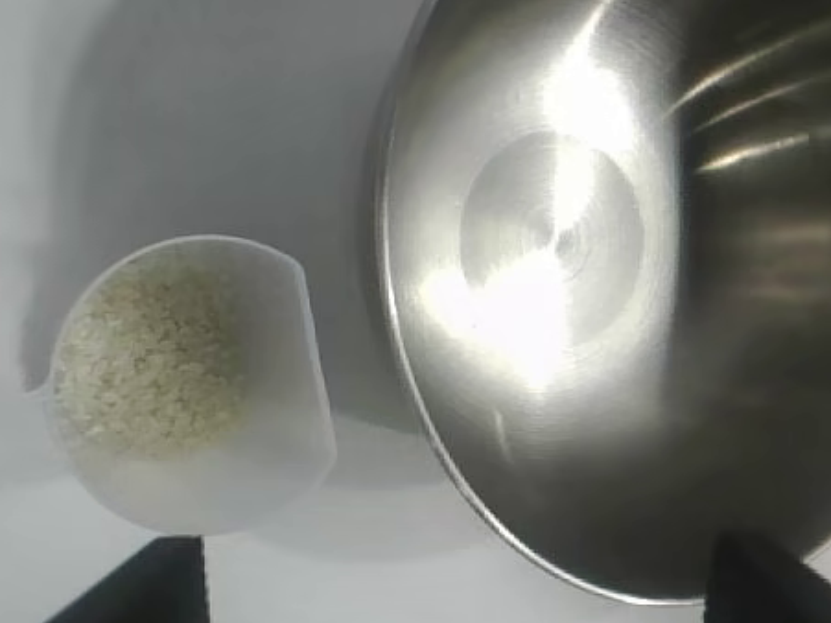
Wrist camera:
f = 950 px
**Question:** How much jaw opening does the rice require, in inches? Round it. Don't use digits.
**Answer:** two inches

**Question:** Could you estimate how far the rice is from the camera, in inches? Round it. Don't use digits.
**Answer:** twelve inches

